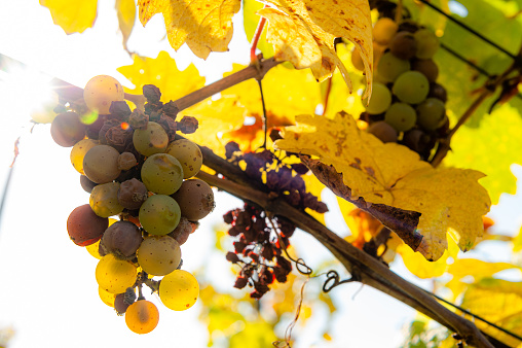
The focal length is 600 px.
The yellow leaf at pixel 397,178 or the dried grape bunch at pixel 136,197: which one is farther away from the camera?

The yellow leaf, by depth.

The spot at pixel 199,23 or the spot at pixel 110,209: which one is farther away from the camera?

The spot at pixel 199,23, by depth.

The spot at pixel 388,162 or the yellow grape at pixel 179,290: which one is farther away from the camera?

The spot at pixel 388,162, by depth.

